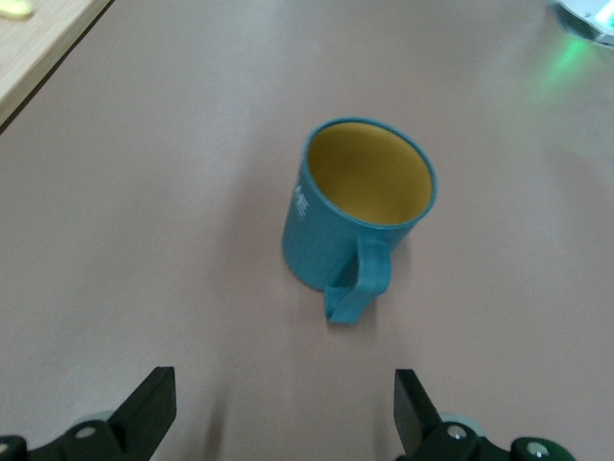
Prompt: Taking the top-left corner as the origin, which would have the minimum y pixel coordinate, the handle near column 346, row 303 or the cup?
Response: the cup

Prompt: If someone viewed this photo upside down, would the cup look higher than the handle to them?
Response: no

